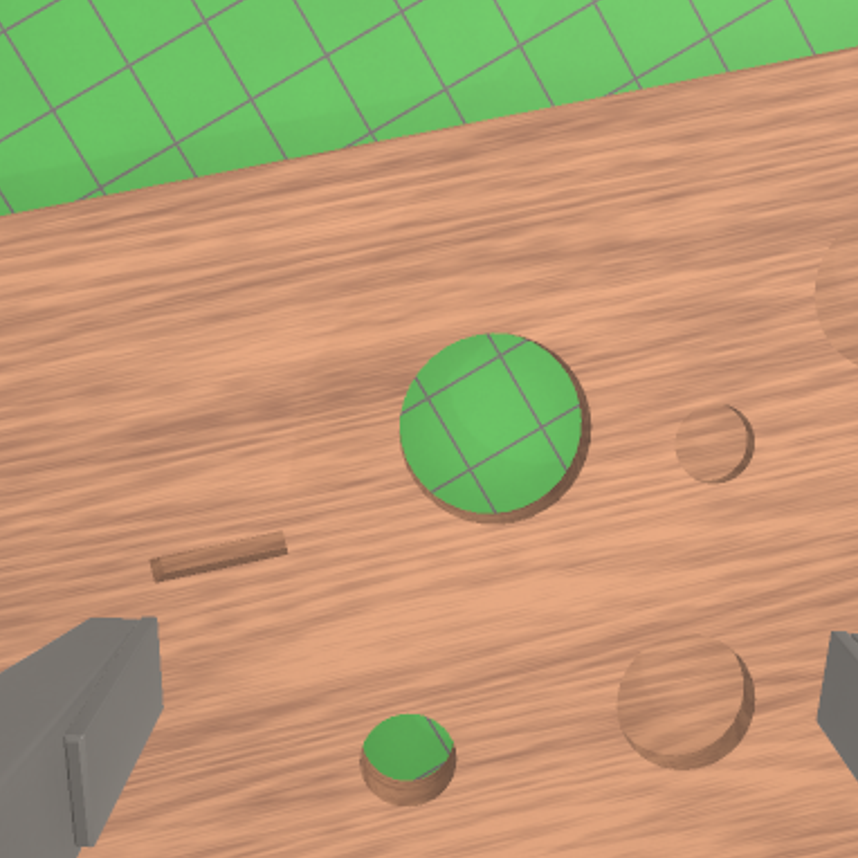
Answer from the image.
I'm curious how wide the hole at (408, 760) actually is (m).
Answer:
0.017
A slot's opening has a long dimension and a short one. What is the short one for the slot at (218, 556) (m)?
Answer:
0.004
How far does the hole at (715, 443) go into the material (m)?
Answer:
0.003
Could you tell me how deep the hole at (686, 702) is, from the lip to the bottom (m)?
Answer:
0.005
